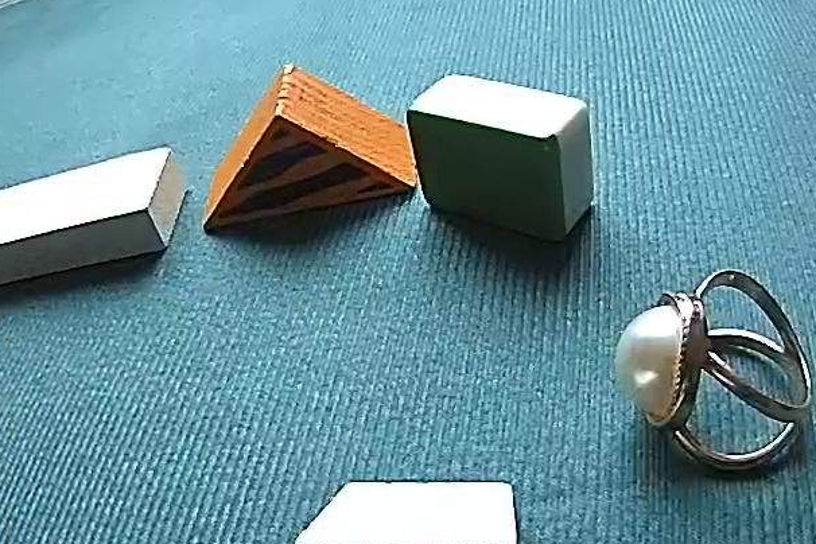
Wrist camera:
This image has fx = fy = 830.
Which way, left or right in the image, would the green-and-white block located at [498, 150] be shoved if the white block located at [103, 212] were pushed straight into it? Right.
The gripper is over the green-and-white block located at [498, 150] and must go to the white block located at [103, 212]. Which way across the image should it move, right or left? Left.
